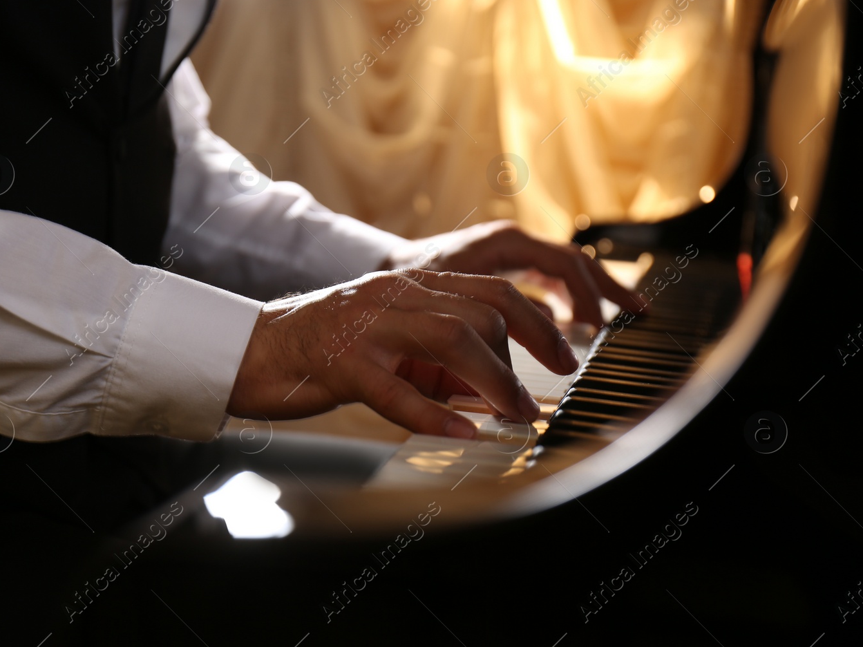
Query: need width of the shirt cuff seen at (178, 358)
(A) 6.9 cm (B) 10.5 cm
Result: (B)
